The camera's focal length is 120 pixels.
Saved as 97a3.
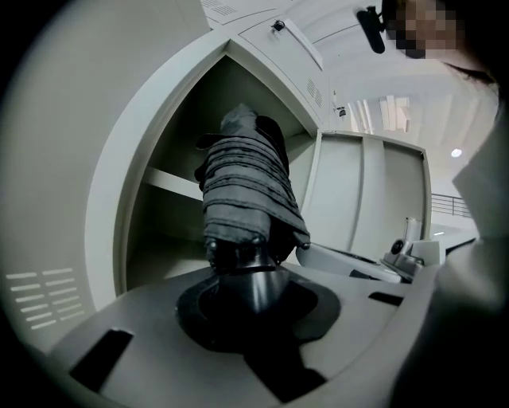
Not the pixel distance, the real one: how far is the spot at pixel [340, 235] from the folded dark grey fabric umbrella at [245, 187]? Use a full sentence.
The distance of the spot at pixel [340, 235] from the folded dark grey fabric umbrella at [245, 187] is about 0.196m.
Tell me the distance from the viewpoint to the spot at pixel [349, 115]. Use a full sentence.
The camera depth at the spot at pixel [349, 115] is 0.250m.
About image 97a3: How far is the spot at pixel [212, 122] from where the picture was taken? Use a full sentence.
As far as I can tell, the spot at pixel [212, 122] is 0.346m from the camera.
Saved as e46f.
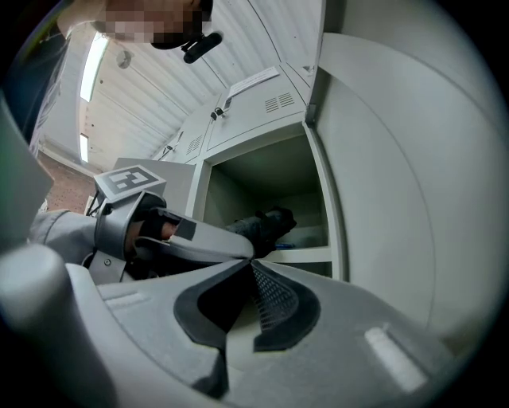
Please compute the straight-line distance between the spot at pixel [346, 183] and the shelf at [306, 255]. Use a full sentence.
Measured point to point, the spot at pixel [346, 183] and the shelf at [306, 255] are 0.114m apart.
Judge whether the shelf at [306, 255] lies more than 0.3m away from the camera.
no
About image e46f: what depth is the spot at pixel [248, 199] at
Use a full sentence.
The spot at pixel [248, 199] appears at a camera distance of 0.523m.
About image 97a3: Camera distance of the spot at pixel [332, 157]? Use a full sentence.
The depth of the spot at pixel [332, 157] is 0.217m.
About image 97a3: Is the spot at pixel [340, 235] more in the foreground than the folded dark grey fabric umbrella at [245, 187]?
no
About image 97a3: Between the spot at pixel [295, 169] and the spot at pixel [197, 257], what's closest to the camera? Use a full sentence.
When the spot at pixel [295, 169] and the spot at pixel [197, 257] are compared by distance to the camera, the closer is the spot at pixel [295, 169].
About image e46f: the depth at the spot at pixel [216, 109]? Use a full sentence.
In camera coordinates, the spot at pixel [216, 109] has a depth of 0.298m.
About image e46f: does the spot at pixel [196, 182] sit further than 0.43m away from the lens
no
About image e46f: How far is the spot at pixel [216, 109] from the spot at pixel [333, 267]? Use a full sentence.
The Euclidean distance from the spot at pixel [216, 109] to the spot at pixel [333, 267] measures 0.441m.
